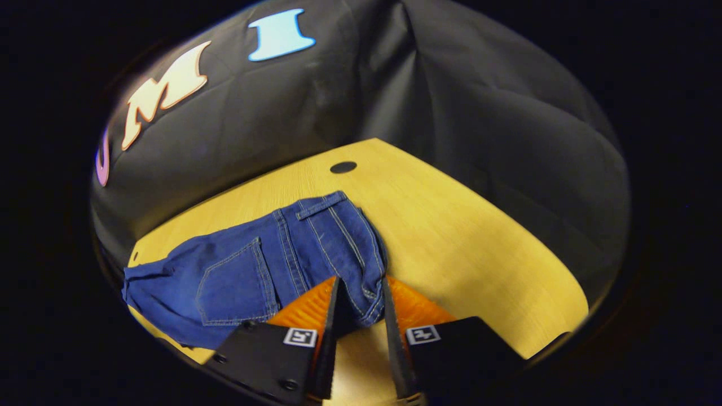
Given the worktop near (451, 225) and the spot at (256, 318), the farther one from the lens is the worktop near (451, 225).
In this photo, of the spot at (267, 218) and the spot at (378, 309), the one closer to the camera is the spot at (378, 309).
The spot at (253, 230) lies at roughly 0.214 meters from the camera.
The distance from the camera to the spot at (468, 144) is 0.511 meters.
Weighing the spot at (356, 99) against the spot at (224, 241) for camera distance, the nearer is the spot at (224, 241).
